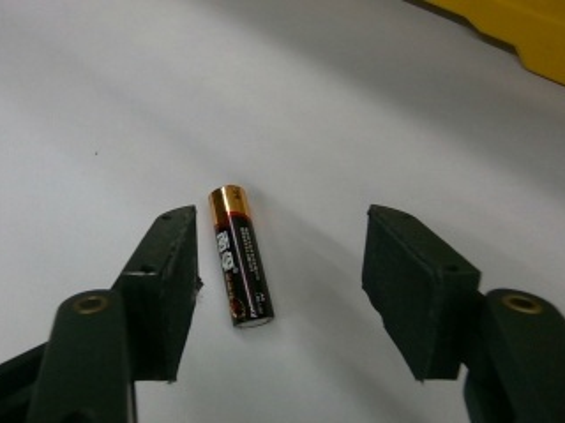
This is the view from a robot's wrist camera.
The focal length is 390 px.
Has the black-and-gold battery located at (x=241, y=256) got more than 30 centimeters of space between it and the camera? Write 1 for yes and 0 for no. 0
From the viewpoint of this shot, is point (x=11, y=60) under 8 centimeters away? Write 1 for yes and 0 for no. 0
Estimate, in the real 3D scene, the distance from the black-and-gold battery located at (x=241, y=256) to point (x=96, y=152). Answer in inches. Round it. 3 inches
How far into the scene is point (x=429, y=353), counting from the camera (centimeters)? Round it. 7 centimeters
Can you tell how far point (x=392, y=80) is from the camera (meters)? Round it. 0.17 meters
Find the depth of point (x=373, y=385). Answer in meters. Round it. 0.12 meters
